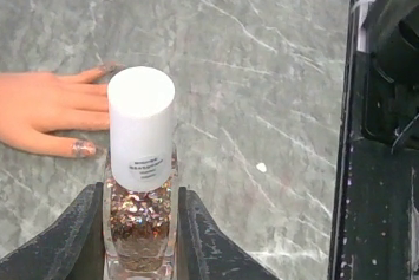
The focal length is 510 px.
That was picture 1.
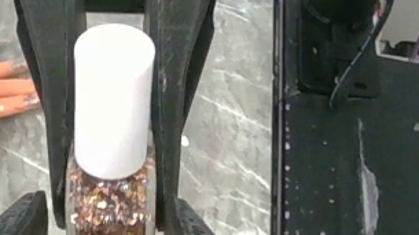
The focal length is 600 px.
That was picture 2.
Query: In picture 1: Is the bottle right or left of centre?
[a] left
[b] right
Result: a
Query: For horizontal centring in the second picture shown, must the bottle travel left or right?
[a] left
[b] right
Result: b
